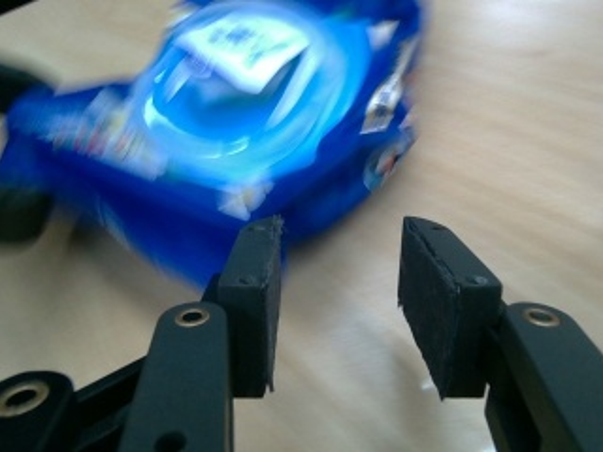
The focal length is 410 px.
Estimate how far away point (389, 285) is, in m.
0.137
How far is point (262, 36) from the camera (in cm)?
18.0
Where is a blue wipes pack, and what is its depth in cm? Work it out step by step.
Location: (255, 129)
Edges: (8, 142), (411, 142)
Size in the image = 411 − 8 = 403 px
Physical size ≈ 14.9 cm
Depth = focal length × physical size / size in the image = 410 × 14.9 / 403 = 15.2 cm
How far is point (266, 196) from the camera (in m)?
0.128
